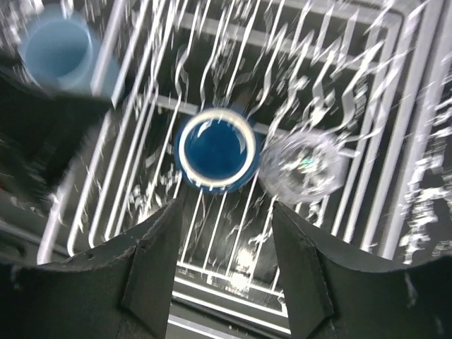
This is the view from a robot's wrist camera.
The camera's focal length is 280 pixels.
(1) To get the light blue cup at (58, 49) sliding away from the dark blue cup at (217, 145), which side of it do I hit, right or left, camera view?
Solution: Right.
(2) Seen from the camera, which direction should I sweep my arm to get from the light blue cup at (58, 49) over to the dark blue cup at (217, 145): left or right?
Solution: Right.
